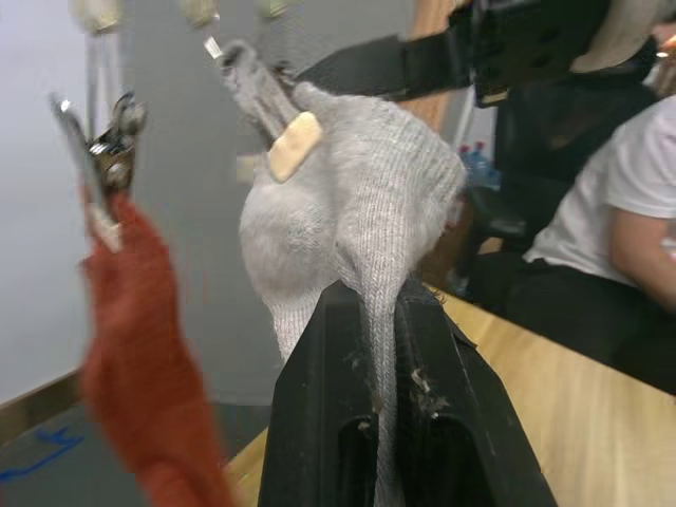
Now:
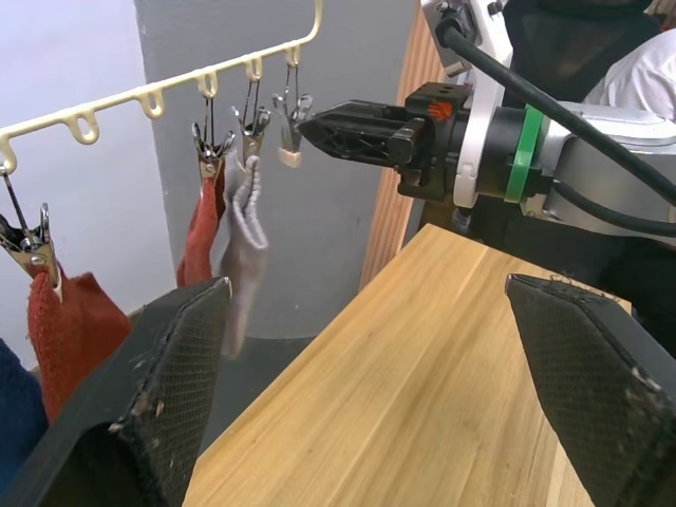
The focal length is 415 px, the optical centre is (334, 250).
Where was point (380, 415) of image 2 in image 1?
out of view
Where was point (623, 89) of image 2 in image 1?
[636, 150]
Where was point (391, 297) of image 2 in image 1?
hidden
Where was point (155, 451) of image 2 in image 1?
on the gripper
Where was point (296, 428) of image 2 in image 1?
out of view
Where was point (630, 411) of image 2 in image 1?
on the gripper
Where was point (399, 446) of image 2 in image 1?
out of view
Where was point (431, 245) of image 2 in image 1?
hidden
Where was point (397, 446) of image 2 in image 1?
out of view
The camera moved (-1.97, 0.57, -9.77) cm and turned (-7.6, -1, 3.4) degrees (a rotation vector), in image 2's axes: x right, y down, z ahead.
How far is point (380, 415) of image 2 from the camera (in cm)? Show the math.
In image 1: out of view, so can't triangulate
Estimated depth ≈ 35.3 cm
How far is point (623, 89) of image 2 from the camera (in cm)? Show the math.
In image 1: (636, 150)
Lens distortion: too large to triangulate
Estimated depth ≈ 79.5 cm
